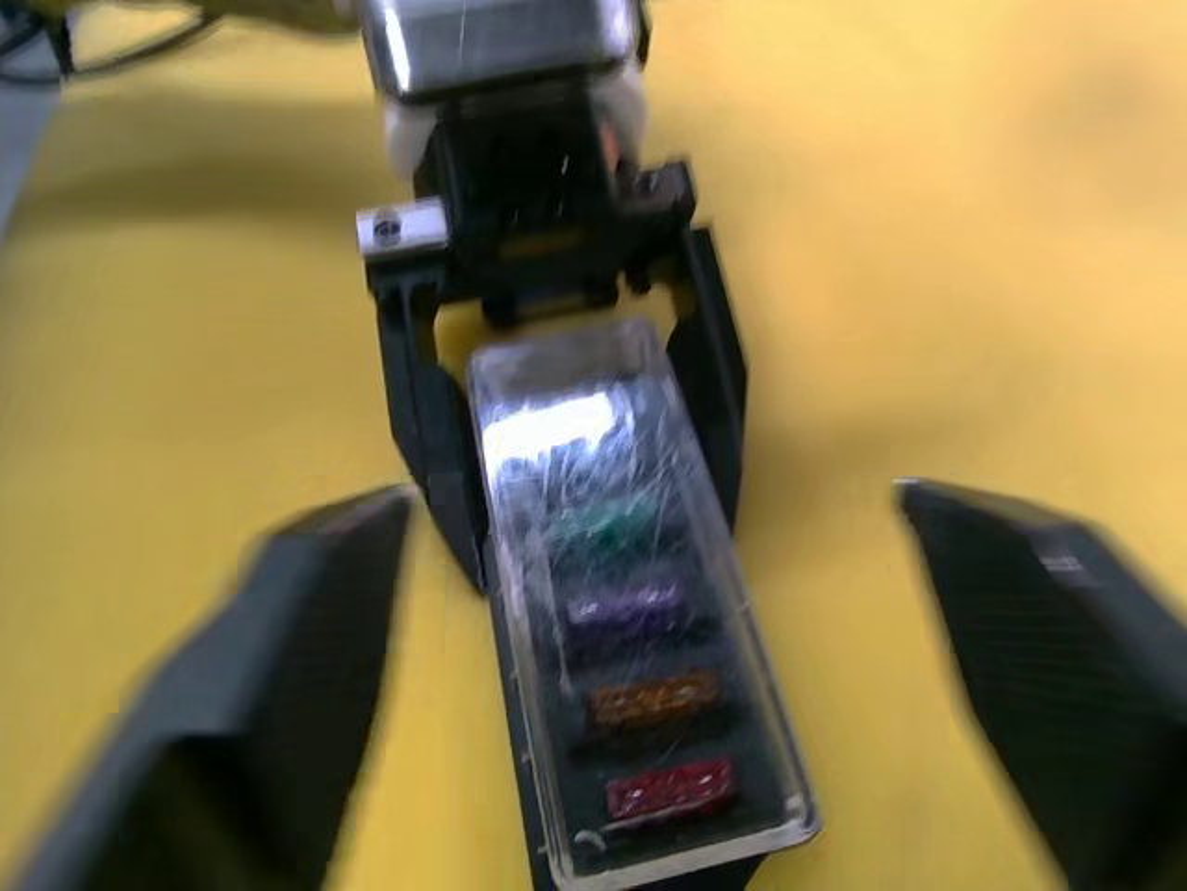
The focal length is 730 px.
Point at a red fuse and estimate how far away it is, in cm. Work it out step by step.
Pixel: (690, 789)
Opposite edges: (609, 803), (734, 782)
Size in the image = √((734 - 609)² + (803 - 782)²) = 127 px
True size ≈ 1.9 cm
Distance from the camera = focal length · true size / size in the image = 730 · 1.9 / 127 = 10.9 cm
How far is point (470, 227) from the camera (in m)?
0.145
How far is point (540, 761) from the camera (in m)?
0.115
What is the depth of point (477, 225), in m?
0.146
